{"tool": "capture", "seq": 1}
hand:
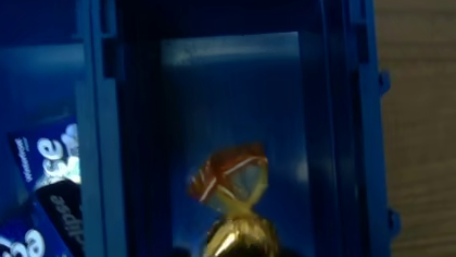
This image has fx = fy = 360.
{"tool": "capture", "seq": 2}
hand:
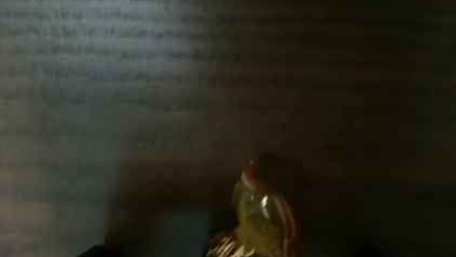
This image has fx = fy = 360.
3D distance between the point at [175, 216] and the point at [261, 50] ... 5 cm
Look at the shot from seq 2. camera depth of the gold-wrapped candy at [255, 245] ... 8 cm
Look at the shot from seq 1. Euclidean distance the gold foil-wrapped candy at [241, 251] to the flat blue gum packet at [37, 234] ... 11 cm
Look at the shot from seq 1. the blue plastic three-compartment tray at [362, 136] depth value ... 13 cm
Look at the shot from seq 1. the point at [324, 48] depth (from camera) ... 16 cm
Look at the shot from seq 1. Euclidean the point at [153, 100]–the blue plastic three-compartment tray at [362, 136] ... 10 cm
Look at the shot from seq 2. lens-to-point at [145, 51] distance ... 8 cm
